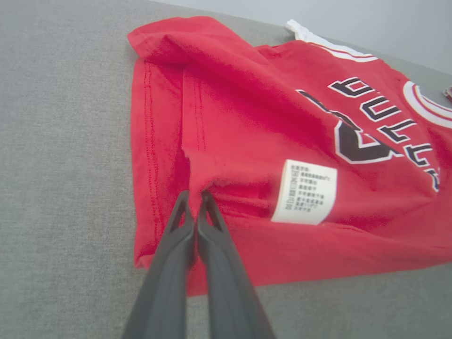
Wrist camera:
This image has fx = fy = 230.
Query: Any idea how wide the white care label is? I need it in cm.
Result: Best guess: 2.7 cm.
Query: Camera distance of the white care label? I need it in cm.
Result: Roughly 10.5 cm.
